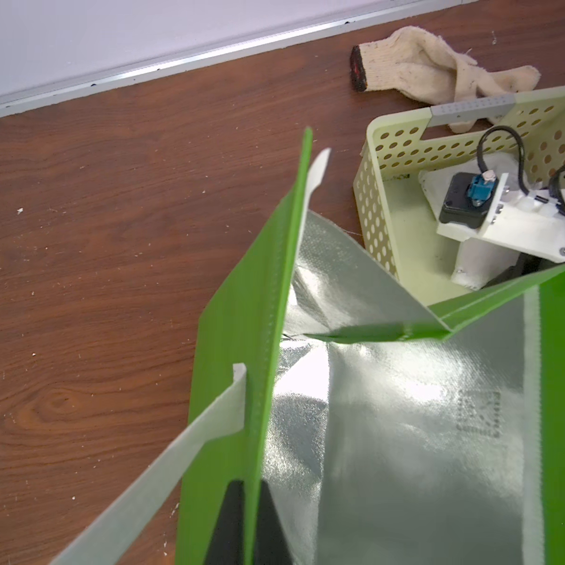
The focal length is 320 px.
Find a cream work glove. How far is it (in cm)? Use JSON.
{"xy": [422, 64], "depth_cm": 40.0}
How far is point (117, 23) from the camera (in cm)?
40.4
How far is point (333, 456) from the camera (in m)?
0.293
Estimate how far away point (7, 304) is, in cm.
38.6
